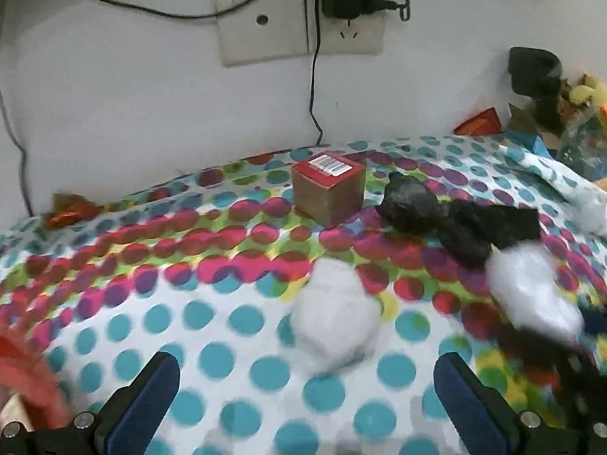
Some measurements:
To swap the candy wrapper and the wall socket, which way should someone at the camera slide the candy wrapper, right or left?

Right

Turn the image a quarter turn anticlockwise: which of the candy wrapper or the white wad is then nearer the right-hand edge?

The white wad

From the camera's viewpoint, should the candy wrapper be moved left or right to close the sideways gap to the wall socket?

Right

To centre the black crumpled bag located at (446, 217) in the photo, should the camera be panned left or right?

Right

